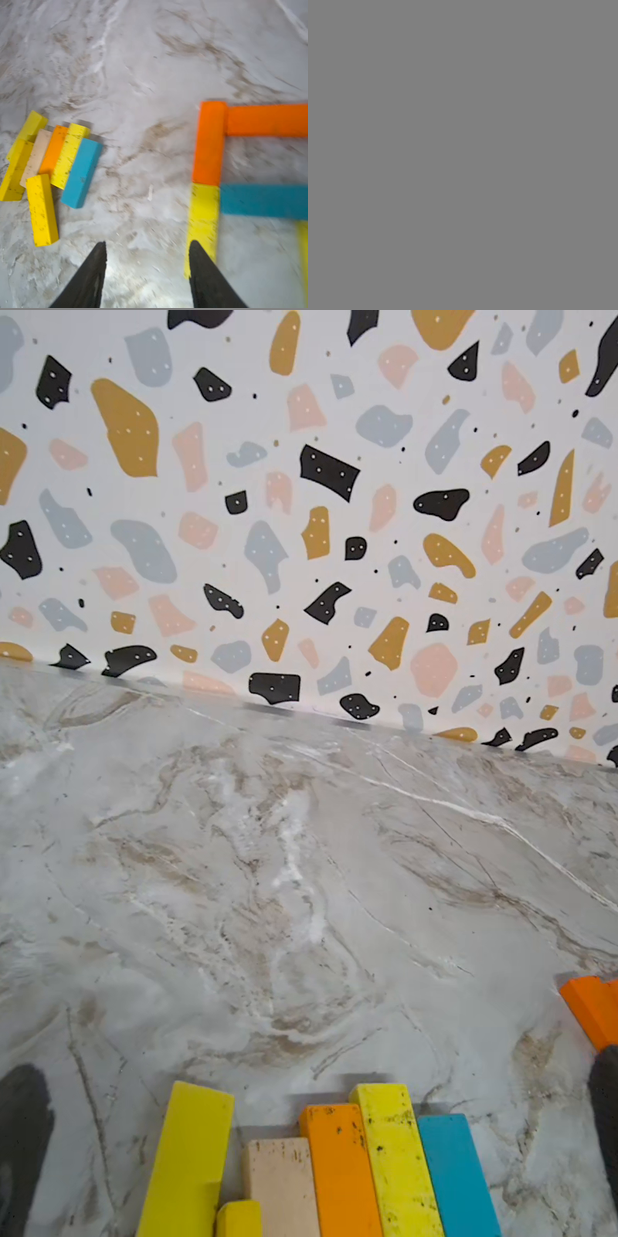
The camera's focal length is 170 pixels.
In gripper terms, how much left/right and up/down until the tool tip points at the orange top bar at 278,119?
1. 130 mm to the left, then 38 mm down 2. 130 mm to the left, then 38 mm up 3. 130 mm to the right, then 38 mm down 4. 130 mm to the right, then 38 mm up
4
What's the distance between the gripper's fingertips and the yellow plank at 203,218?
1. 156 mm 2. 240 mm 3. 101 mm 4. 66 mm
3
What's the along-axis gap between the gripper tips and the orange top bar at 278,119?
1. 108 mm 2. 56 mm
1
